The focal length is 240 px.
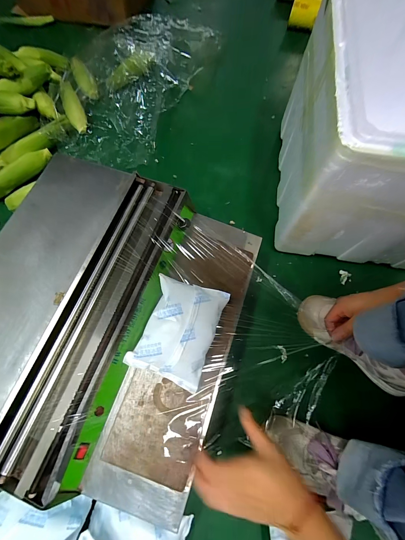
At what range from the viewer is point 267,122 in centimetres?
77.1

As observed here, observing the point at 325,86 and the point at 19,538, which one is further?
the point at 325,86

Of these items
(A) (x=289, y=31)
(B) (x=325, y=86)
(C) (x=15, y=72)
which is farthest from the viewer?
(A) (x=289, y=31)

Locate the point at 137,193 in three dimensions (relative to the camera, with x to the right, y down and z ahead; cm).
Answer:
(-12.1, -14.1, 44.1)

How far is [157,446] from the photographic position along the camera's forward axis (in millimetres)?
345

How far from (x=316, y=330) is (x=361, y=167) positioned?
30.3 centimetres

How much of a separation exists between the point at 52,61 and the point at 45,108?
0.845ft

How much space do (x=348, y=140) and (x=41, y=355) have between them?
1.644 feet

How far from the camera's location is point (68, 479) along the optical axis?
0.318m

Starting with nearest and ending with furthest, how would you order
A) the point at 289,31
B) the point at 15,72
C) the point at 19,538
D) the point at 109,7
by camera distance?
the point at 19,538, the point at 15,72, the point at 109,7, the point at 289,31

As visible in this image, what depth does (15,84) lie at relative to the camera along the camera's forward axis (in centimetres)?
67.8

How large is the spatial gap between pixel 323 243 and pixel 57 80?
0.976 metres

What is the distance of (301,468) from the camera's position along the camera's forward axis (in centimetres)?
39.9

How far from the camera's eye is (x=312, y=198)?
16.01 inches

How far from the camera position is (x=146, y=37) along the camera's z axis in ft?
2.598

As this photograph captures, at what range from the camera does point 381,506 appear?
0.242 meters

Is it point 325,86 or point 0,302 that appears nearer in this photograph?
point 0,302

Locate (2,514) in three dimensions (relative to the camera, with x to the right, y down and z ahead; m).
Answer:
(-0.277, 0.339, 0.317)

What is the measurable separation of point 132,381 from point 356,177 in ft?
1.454

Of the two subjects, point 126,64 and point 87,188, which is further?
point 126,64

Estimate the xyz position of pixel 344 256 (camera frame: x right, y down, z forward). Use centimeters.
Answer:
(32.0, -2.9, 57.3)

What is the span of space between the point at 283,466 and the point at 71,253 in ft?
1.404

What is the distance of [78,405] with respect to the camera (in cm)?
30.5
